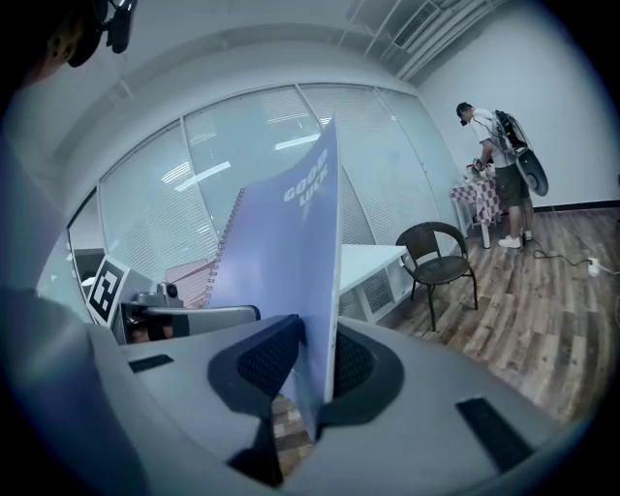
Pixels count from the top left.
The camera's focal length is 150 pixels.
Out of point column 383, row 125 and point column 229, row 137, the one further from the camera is point column 383, row 125.
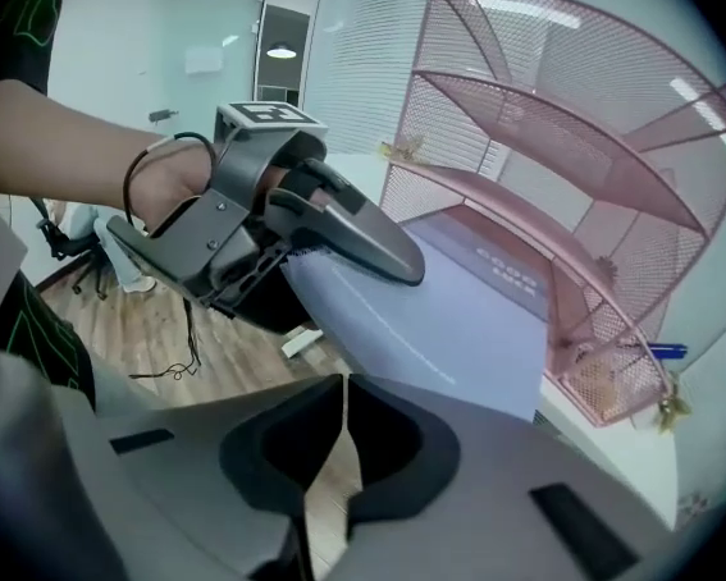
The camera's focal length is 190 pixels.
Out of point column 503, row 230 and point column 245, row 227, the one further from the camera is point column 503, row 230.
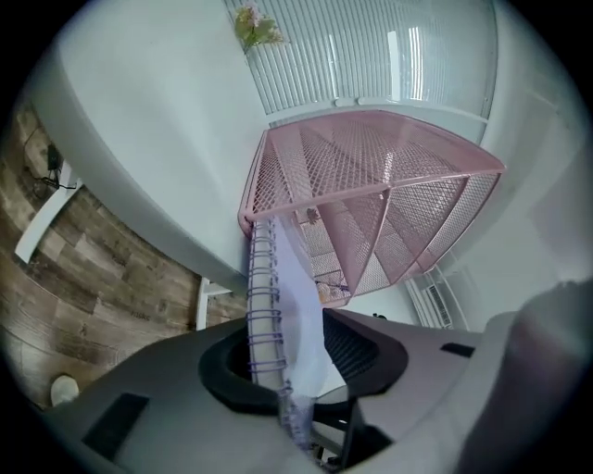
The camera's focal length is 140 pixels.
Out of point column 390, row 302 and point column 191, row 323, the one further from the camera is point column 390, row 302.
